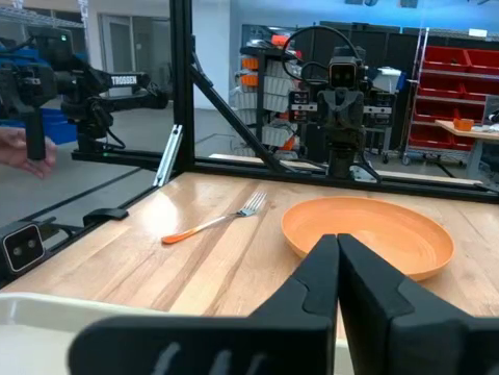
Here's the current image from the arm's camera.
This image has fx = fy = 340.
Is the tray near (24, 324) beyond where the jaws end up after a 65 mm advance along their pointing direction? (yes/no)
yes

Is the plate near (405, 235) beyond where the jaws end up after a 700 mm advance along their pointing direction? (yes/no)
no

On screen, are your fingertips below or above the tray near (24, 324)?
above

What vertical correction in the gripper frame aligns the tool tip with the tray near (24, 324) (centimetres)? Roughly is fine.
17 cm down

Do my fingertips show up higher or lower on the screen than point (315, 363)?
higher

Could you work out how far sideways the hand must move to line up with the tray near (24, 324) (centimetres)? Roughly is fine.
26 cm left

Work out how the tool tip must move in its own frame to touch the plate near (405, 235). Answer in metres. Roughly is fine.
0.15 m right / 0.20 m down / 0.37 m forward

